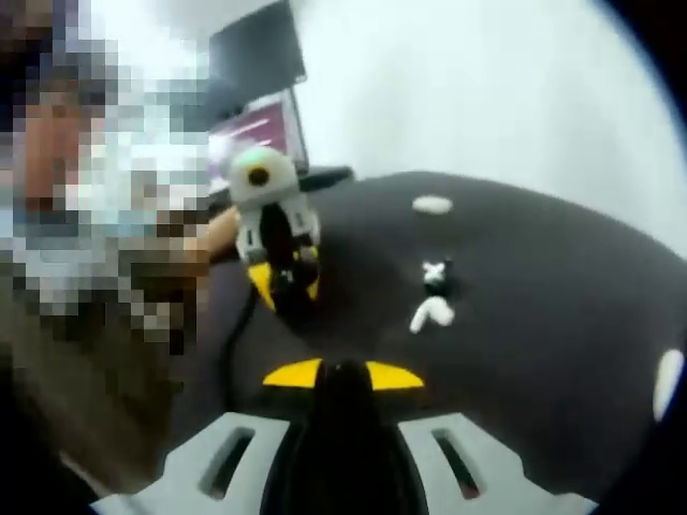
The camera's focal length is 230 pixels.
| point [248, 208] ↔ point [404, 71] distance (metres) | 0.786 |
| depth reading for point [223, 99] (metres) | 0.622 |
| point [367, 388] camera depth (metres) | 0.084 |
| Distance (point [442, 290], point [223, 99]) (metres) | 0.958 |
